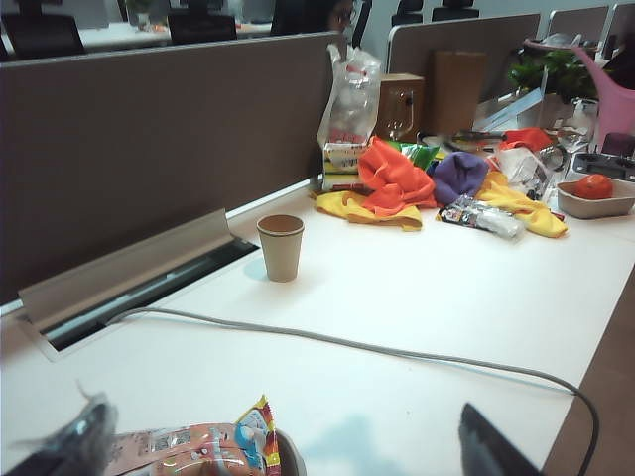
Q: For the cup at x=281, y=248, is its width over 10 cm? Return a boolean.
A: False
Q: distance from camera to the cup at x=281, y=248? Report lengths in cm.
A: About 72.7 cm.
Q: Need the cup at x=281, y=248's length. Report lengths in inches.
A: I'd guess 4.5 in.
